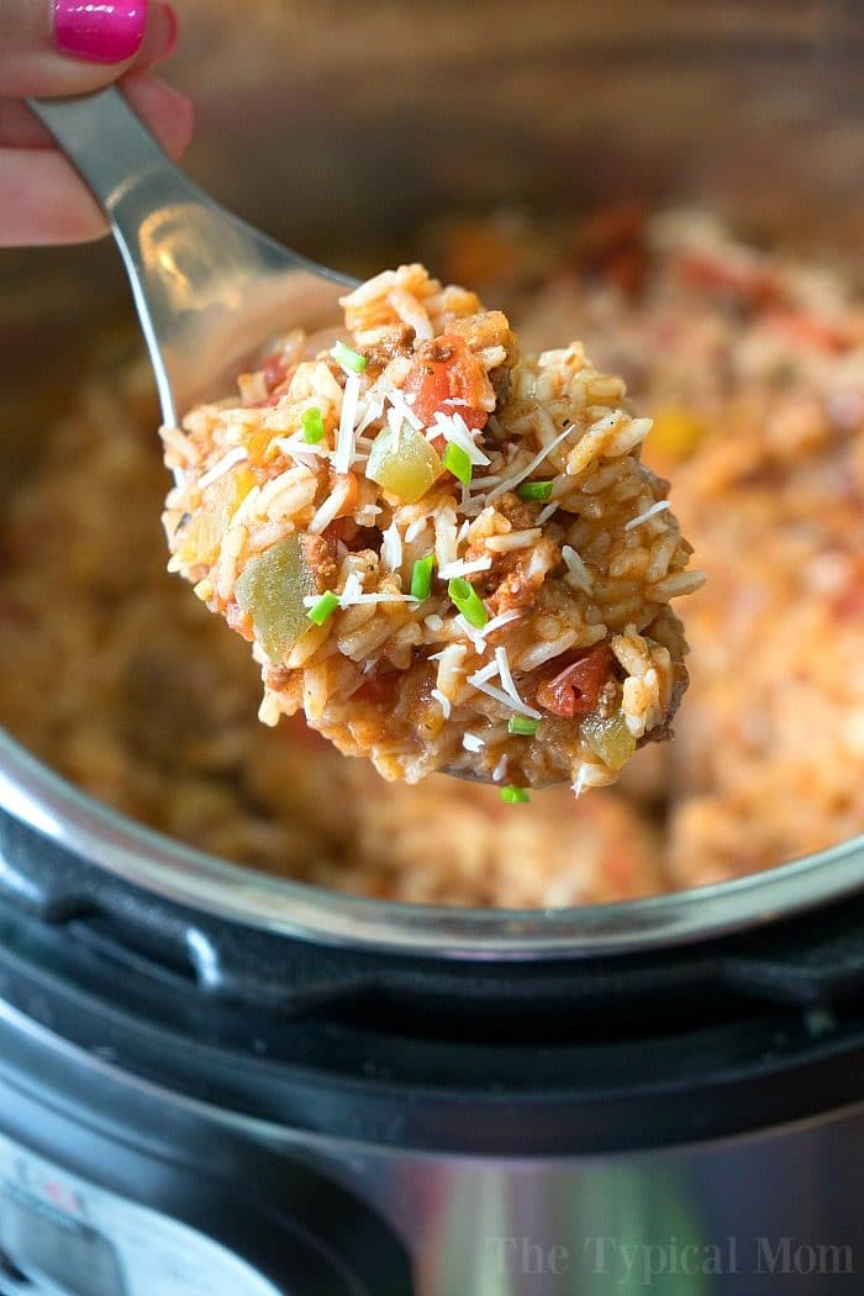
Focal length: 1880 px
The distance between the lens and the scoop of rice is 246 mm.
The metal spoon at pixel [189, 258] is at a depth of 295 mm.
Comparing the shredded cheese at pixel [347, 423] and the surface at [785, 709], the smaller distance from the camera belongs to the shredded cheese at pixel [347, 423].
The camera is separated from the surface at [802, 1090] by 262 mm.
The depth of the surface at [788, 1084] is 261 mm.
